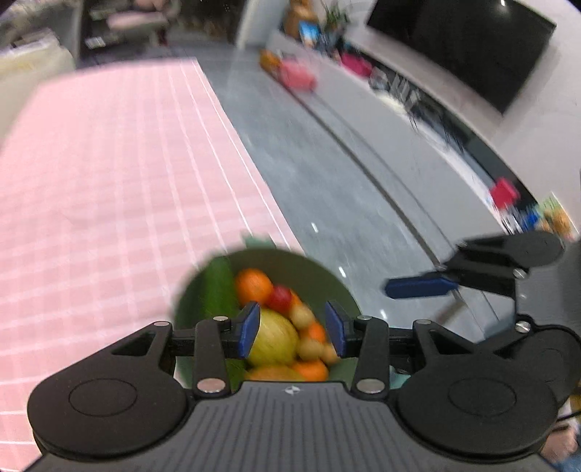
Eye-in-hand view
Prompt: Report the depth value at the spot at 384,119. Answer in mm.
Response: 1435 mm

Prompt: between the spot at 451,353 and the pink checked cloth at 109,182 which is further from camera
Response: the pink checked cloth at 109,182

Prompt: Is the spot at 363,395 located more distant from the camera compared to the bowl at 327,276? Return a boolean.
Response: false

